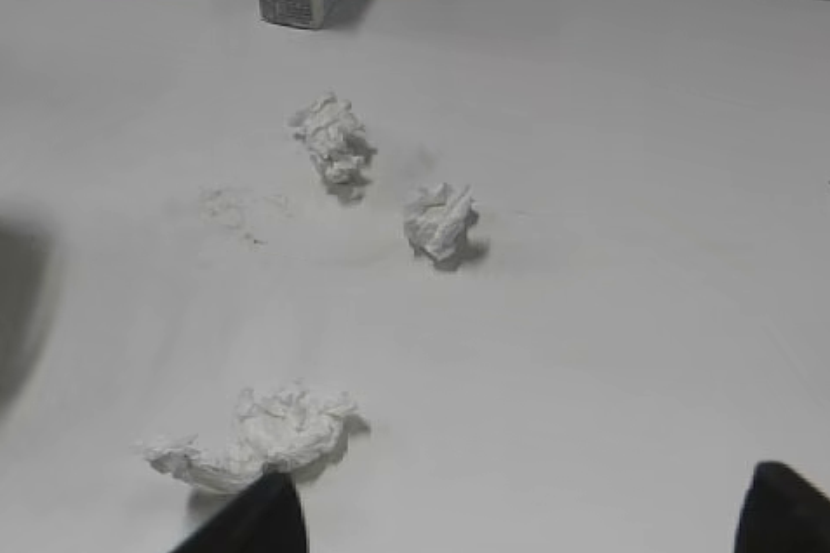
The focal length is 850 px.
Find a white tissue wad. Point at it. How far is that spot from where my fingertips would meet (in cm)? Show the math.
Where the fingertips would meet: at (527, 538), depth ≈ 12.1 cm
White tissue wad: at (291, 426), depth ≈ 36.4 cm
Ahead = object depth - fingertip depth = 36.4 - 12.1 = 24.3 cm
Right of the fingertips ≈ -10.3 cm
Down from the fingertips ≈ 0.3 cm
Distance = sqrt(ahead^2 + right^2 + down^2) = sqrt(24.3^2 + (-10.3)^2 + 0.3^2) = 26.4 cm
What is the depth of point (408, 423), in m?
0.373
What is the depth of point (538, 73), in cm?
55.1
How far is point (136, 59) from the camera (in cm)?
52.5
